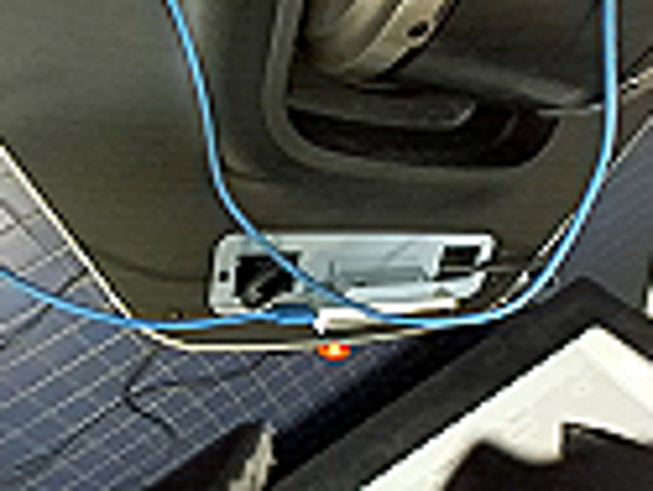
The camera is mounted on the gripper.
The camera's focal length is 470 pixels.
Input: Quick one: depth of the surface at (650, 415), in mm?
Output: About 659 mm
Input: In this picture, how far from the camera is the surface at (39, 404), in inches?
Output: About 24.8 in
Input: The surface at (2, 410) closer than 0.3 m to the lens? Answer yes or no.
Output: No
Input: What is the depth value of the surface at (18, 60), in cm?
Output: About 18.4 cm
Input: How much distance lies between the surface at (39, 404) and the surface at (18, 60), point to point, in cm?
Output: About 59.9 cm
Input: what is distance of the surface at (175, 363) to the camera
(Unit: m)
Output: About 0.697 m
